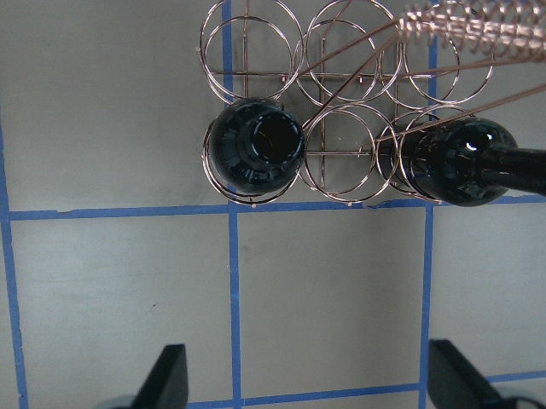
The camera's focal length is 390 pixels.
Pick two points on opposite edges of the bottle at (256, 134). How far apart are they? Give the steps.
Physical size: about 6.9 cm
Opposite edges: (256, 99), (256, 193)
Size in the image = 193 - 99 = 94 px
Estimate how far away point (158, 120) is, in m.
0.430
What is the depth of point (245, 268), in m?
0.462
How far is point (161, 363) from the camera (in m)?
0.128
